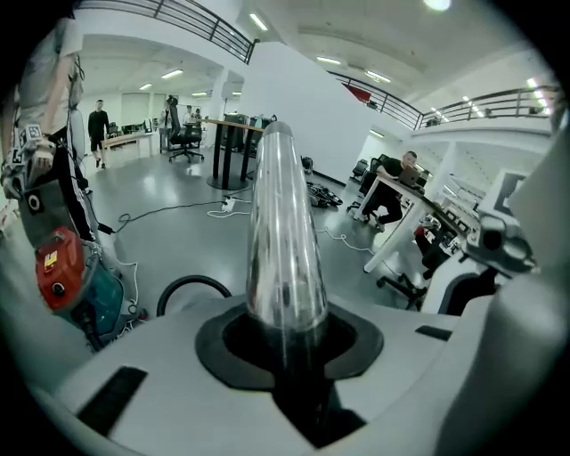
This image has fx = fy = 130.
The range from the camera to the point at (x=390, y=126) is 12.0 ft.
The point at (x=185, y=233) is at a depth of 2.8 ft.
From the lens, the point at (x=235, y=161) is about 8.6 ft away.
